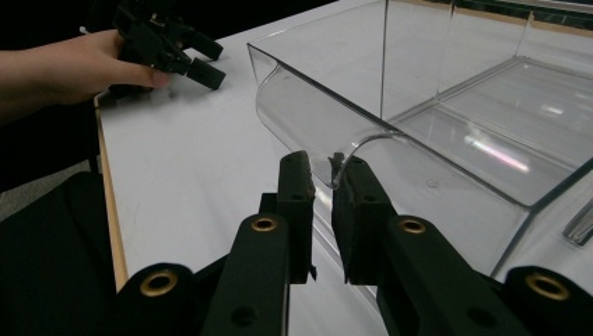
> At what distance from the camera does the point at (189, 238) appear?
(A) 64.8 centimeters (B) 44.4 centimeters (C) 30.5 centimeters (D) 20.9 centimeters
D
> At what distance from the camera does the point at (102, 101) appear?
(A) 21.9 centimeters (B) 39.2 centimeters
B
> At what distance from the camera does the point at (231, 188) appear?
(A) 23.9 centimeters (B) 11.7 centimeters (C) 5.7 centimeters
A
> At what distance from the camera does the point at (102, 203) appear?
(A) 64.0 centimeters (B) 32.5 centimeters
B
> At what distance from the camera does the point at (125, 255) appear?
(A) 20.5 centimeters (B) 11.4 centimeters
A
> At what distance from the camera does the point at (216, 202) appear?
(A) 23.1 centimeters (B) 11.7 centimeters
A
